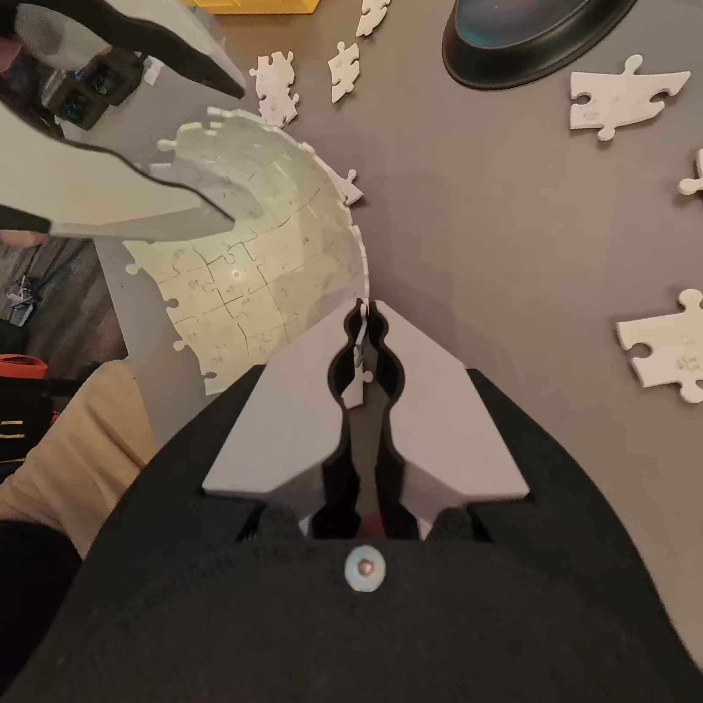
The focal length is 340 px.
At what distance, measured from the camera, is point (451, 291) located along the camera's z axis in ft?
0.510

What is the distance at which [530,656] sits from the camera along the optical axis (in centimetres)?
4.3

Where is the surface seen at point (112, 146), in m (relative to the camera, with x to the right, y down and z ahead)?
(-0.326, -0.284, 0.465)

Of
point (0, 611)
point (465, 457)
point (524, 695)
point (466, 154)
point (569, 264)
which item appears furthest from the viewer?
point (0, 611)

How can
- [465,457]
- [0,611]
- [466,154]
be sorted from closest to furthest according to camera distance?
[465,457], [466,154], [0,611]

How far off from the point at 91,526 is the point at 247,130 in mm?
340

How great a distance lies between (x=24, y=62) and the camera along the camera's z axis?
531mm

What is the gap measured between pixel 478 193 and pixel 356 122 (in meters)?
0.105

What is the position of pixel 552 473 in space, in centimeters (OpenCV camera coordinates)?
(4.1, 2.4, 6.7)

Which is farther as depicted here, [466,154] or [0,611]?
[0,611]

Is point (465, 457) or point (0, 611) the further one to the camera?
point (0, 611)

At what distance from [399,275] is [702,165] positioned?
11.8cm

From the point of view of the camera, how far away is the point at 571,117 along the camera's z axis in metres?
0.135

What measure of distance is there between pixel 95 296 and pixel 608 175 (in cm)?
259.2

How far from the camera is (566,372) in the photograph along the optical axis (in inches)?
4.92

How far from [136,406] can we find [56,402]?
201.6 centimetres

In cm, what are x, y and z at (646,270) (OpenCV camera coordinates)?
(10.6, -3.0, 11.6)

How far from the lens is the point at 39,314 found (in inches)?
102.04

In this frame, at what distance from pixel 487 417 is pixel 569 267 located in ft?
0.292

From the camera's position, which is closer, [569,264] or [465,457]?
[465,457]

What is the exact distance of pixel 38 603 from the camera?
24.8 cm

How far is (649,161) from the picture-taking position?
4.71 inches

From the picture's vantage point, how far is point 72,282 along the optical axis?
92.56 inches
